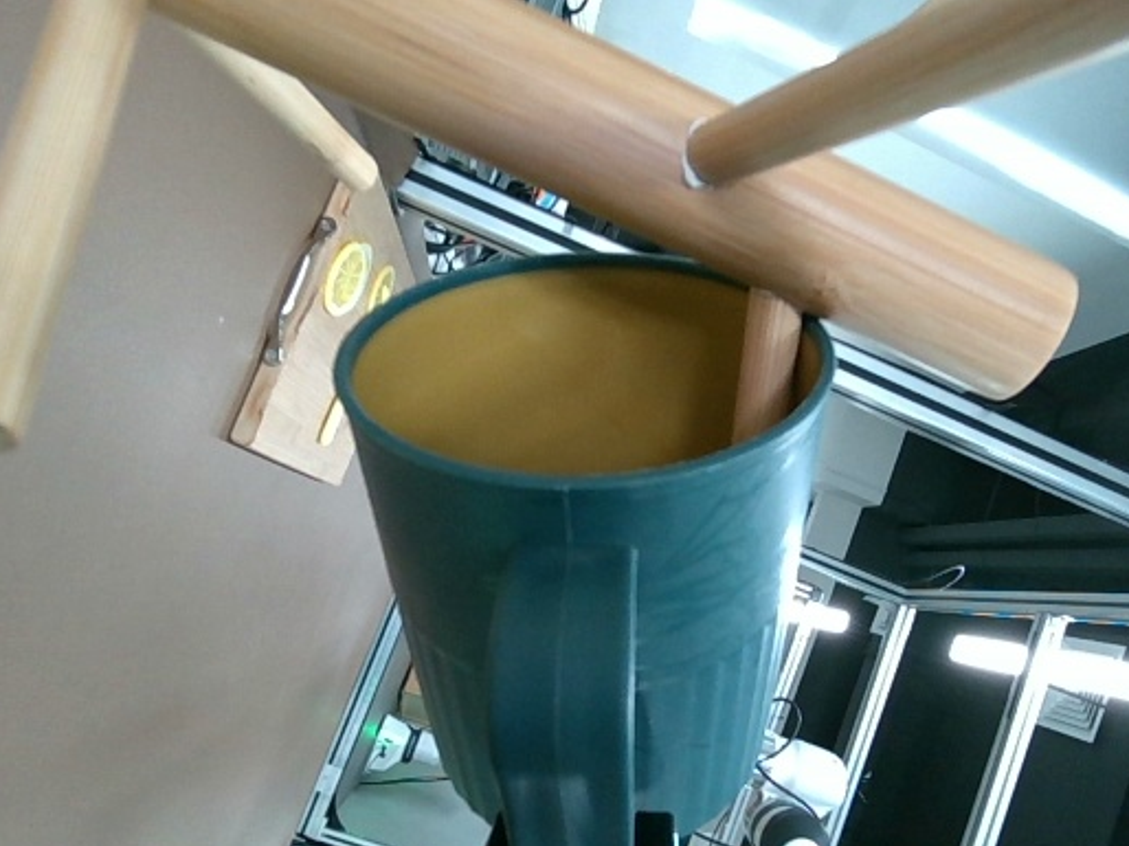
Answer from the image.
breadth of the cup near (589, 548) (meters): 0.064
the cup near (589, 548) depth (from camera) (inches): 4.3
